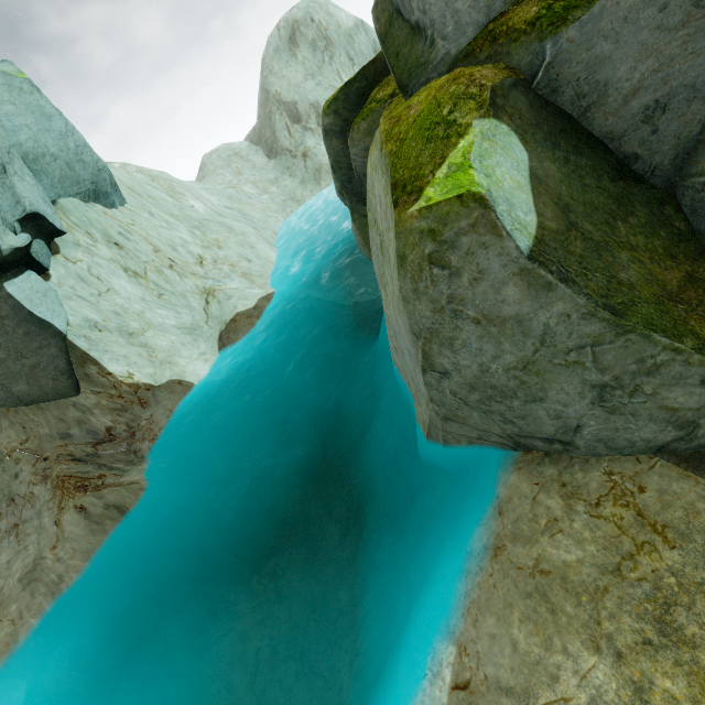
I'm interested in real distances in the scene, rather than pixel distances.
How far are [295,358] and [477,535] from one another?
502 inches

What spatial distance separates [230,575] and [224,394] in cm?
714

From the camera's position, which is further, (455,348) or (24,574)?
(24,574)

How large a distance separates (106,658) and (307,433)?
9.25 metres

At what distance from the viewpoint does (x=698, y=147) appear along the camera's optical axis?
471 centimetres

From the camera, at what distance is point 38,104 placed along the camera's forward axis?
15320 mm

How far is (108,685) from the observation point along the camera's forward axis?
10.2 metres

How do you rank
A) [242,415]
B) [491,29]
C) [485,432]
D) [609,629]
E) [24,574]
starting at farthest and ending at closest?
[242,415] → [24,574] → [485,432] → [491,29] → [609,629]

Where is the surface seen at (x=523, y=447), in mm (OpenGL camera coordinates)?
(3280, -1825, -6750)

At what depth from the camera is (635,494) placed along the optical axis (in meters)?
5.35

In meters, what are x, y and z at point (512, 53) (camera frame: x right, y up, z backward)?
(2.18, 4.07, -4.80)

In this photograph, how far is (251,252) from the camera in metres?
23.0

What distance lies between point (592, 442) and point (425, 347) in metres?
3.10

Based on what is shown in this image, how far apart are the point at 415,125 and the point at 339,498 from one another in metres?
12.8

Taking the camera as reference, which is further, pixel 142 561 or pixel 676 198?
pixel 142 561

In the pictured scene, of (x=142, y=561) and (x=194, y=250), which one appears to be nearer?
(x=142, y=561)

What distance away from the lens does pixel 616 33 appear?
4258mm

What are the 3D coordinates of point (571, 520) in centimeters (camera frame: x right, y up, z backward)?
(342, -263, -552)

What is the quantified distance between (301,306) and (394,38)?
1496 cm

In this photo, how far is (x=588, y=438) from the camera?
570cm

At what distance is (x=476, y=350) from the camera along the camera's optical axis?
17.8 feet

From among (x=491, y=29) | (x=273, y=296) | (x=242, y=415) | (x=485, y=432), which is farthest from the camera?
(x=273, y=296)

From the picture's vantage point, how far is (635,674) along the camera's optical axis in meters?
4.16
